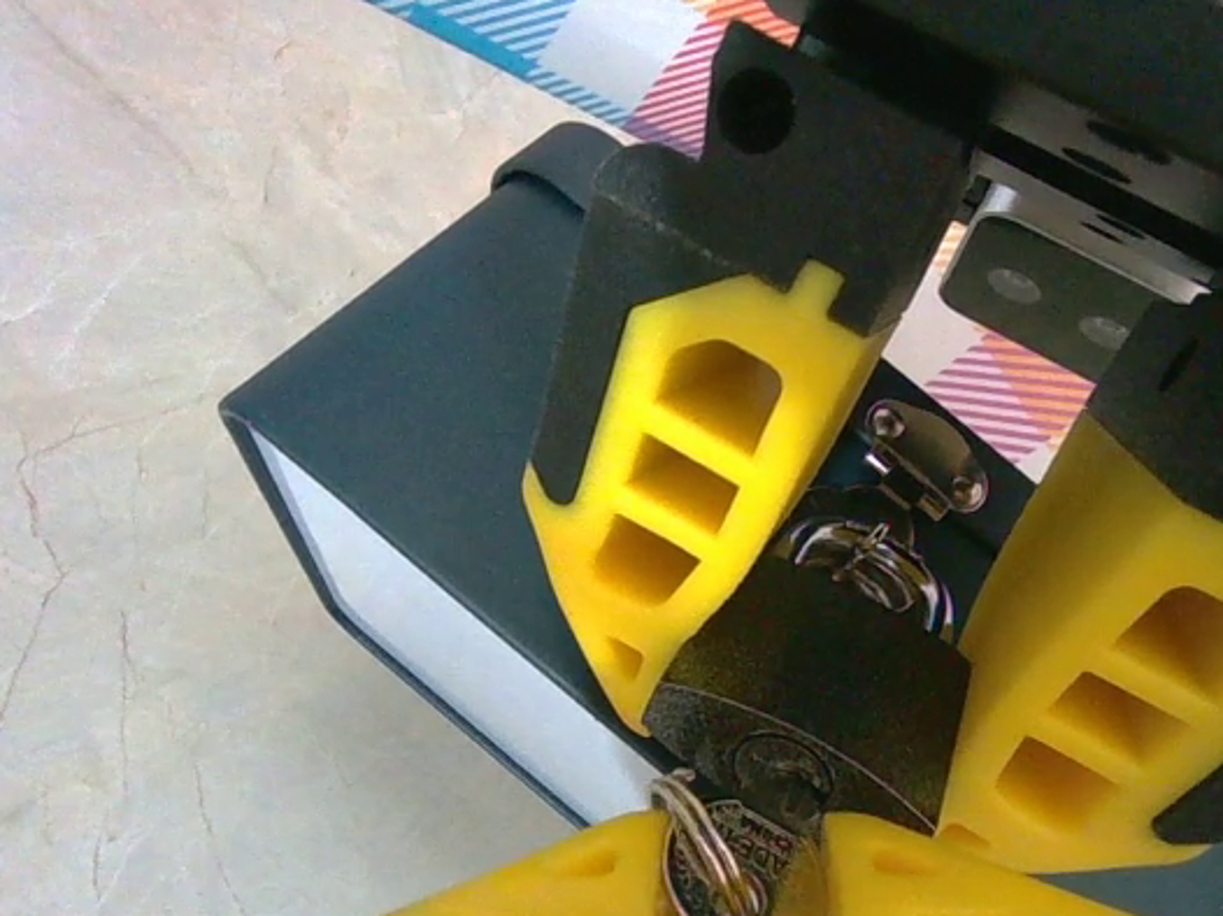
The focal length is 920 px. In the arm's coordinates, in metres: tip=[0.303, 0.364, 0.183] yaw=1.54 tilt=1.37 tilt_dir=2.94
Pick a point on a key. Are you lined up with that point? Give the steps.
Key: pixel (703, 863)
Spot straight below the gripper: (747, 866)
Error right in the image ≈ -0.006 m
Error up in the image ≈ -0.002 m
Image right, in the arm's axes = (cos(yaw), sin(yaw)) = (cos(1.54), sin(1.54)) = (0.031, 1.000)
Image up, in the arm's axes = (-sin(yaw), cos(yaw)) = (-1.000, 0.031)
Move = error right · image right + error up · image up = -0.006 · (0.031, 1.000) + (-0.002) · (-1.000, 0.031) = (0.002, -0.006) m
New position = tip + move = (0.303, 0.364) + (0.002, -0.006) = (0.305, 0.358) m
Distance to move = √(0.002² + (-0.006)²) = 0.006 m
Lined up (within 0.02 m)? 0.006 < 0.02, so yes
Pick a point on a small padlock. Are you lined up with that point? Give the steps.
Small padlock: pixel (803, 684)
Spot straight below the gripper: (747, 866)
Error right in the image ≈ -0.002 m
Error up in the image ≈ 0.014 m
Image right, in the arm's axes = (cos(yaw), sin(yaw)) = (cos(1.54), sin(1.54)) = (0.031, 1.000)
Image up, in the arm's axes = (-sin(yaw), cos(yaw)) = (-1.000, 0.031)
Move = error right · image right + error up · image up = -0.002 · (0.031, 1.000) + 0.014 · (-1.000, 0.031) = (-0.014, -0.002) m
New position = tip + move = (0.303, 0.364) + (-0.014, -0.002) = (0.289, 0.362) m
Distance to move = √((-0.014)² + (-0.002)²) = 0.014 m
Lined up (within 0.02 m)? 0.014 < 0.02, so yes
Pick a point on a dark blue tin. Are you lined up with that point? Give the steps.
Dark blue tin: pixel (445, 405)
Spot straight below the gripper: (747, 866)
Error right in the image ≈ -0.041 m
Error up in the image ≈ 0.064 m
Image right, in the arm's axes = (cos(yaw), sin(yaw)) = (cos(1.54), sin(1.54)) = (0.031, 1.000)
Image up, in the arm's axes = (-sin(yaw), cos(yaw)) = (-1.000, 0.031)
Move = error right · image right + error up · image up = -0.041 · (0.031, 1.000) + 0.064 · (-1.000, 0.031) = (-0.065, -0.039) m
New position = tip + move = (0.303, 0.364) + (-0.065, -0.039) = (0.238, 0.325) m
Distance to move = √((-0.065)² + (-0.039)²) = 0.076 m
Lined up (within 0.02 m)? 0.076 ≥ 0.02, so no
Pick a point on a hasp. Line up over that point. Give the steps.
Hasp: pixel (912, 454)
Spot straight below the gripper: (747, 866)
Error right in the image ≈ 0.017 m
Error up in the image ≈ 0.064 m
Image right, in the arm's axes = (cos(yaw), sin(yaw)) = (cos(1.54), sin(1.54)) = (0.031, 1.000)
Image up, in the arm's axes = (-sin(yaw), cos(yaw)) = (-1.000, 0.031)
Move = error right · image right + error up · image up = 0.017 · (0.031, 1.000) + 0.064 · (-1.000, 0.031) = (-0.063, 0.019) m
New position = tip + move = (0.303, 0.364) + (-0.063, 0.019) = (0.240, 0.383) m
Distance to move = √((-0.063)² + 0.019²) = 0.066 m
Lined up already (within 0.02 m)? 0.066 ≥ 0.02, so no
